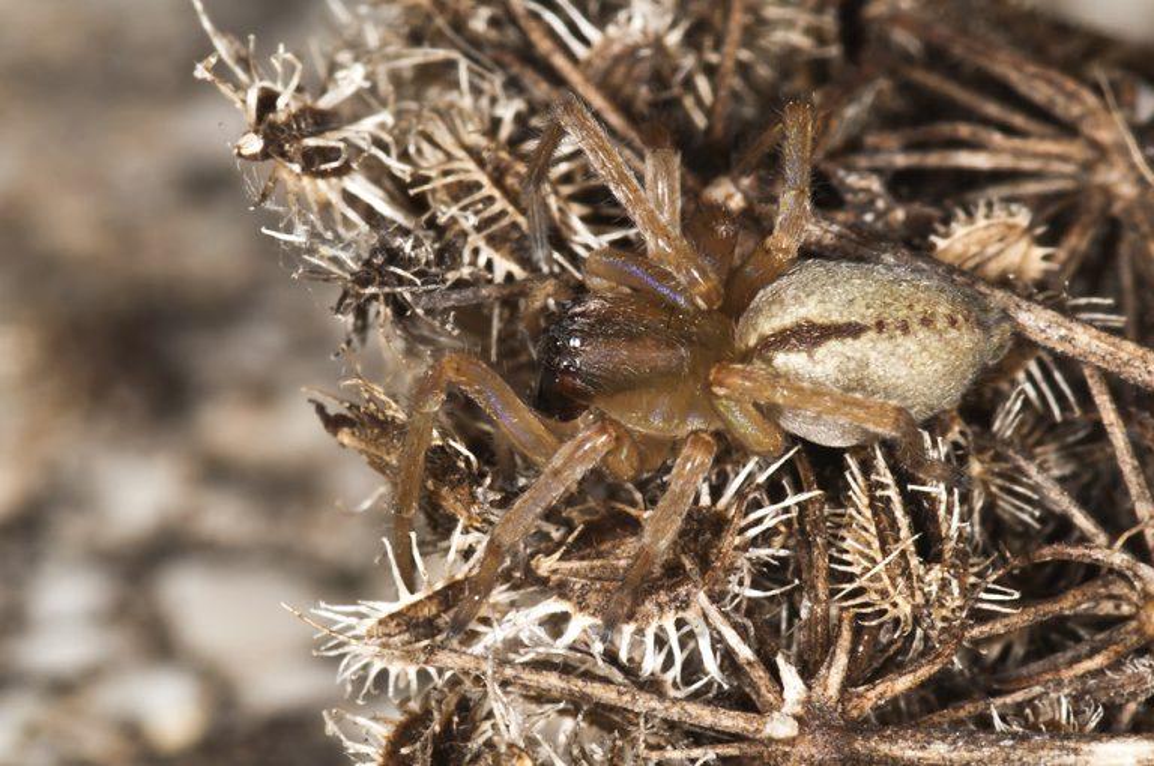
[INFO] the brown stem at (812, 569) camera distance: 28 mm
[INFO] the dry seed head at (995, 244) z distance from camera: 31 mm
[INFO] viewer distance to the spider: 31 mm
